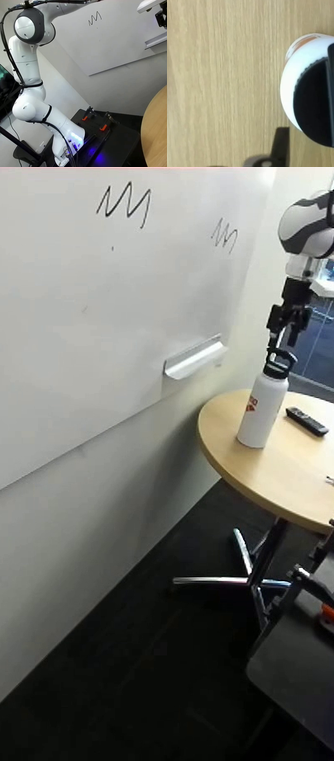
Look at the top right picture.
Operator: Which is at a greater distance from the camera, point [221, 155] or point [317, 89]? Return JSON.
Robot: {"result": "point [221, 155]"}
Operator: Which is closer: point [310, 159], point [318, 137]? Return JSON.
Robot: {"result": "point [318, 137]"}
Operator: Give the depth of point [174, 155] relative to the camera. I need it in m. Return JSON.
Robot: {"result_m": 0.484}
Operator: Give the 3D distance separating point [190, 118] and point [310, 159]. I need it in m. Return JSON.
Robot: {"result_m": 0.199}
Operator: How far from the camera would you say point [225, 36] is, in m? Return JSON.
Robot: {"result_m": 0.439}
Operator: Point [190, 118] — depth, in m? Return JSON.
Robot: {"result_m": 0.469}
